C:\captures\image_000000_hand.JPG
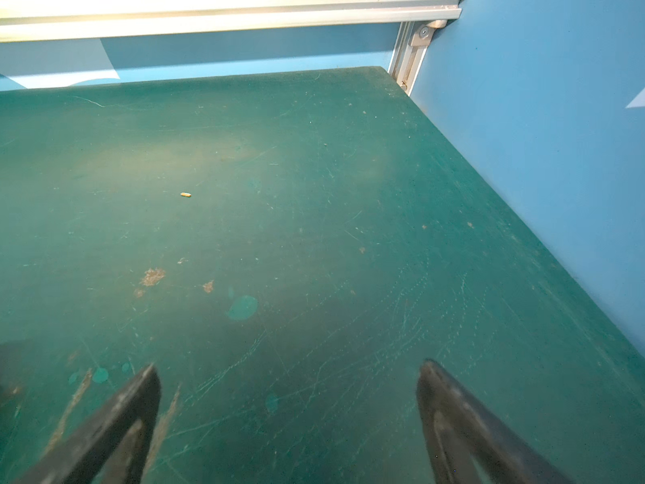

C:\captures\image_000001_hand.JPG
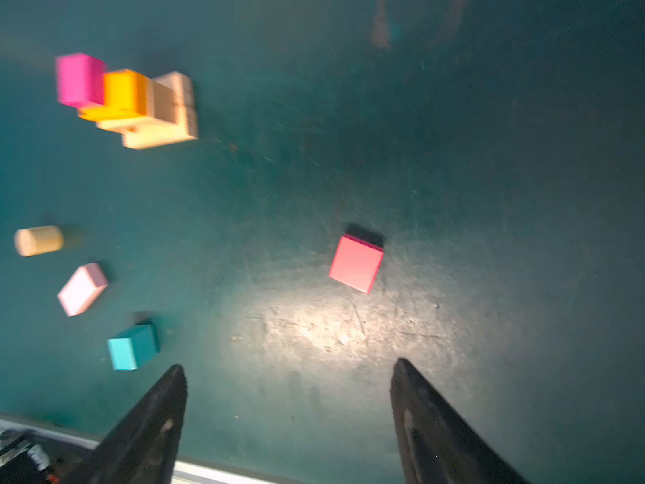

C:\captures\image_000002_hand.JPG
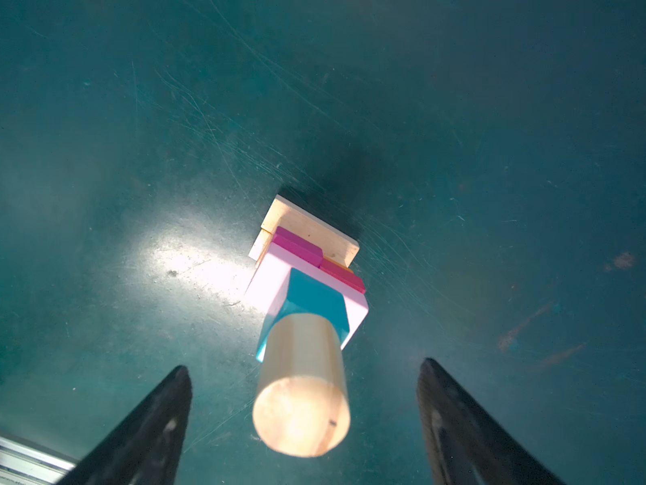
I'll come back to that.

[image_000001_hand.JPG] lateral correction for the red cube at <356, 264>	Right 6cm
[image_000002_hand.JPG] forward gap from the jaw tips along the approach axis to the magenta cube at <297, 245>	7cm
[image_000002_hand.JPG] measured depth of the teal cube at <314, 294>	12cm
